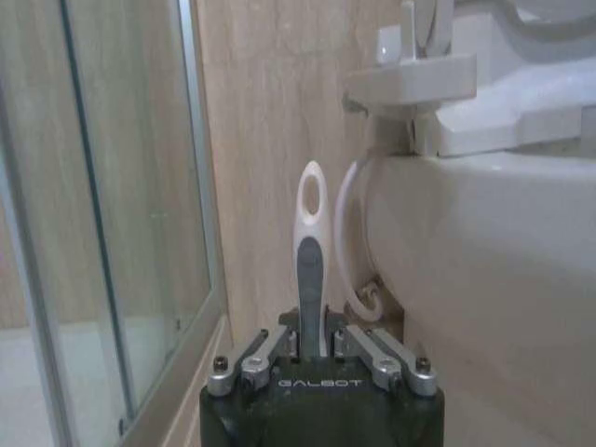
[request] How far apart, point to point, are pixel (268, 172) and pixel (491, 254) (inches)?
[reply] 22.0in.
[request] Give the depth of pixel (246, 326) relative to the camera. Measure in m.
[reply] 0.813m.
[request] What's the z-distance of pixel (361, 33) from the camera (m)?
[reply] 0.688m.
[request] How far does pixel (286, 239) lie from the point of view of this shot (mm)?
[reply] 780mm.
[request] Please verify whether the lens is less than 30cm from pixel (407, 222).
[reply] Nope.
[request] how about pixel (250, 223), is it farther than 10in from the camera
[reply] Yep.
